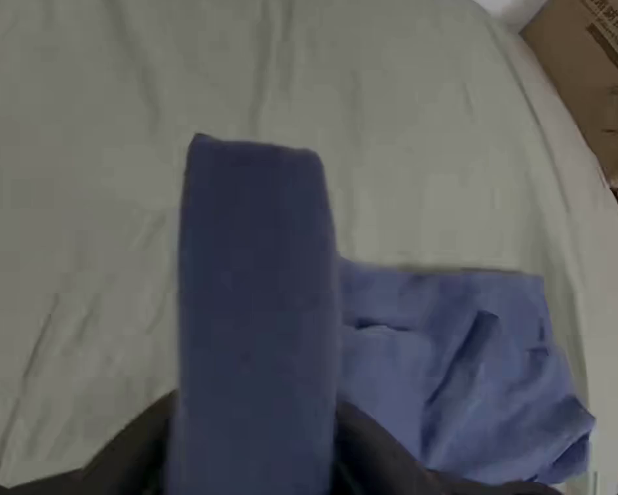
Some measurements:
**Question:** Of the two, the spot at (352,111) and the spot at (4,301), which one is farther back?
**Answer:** the spot at (352,111)

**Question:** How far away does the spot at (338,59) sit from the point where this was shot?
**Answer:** 40.9 cm

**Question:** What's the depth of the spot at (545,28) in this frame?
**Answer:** 92.6 cm

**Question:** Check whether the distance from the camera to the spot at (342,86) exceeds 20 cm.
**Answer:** yes

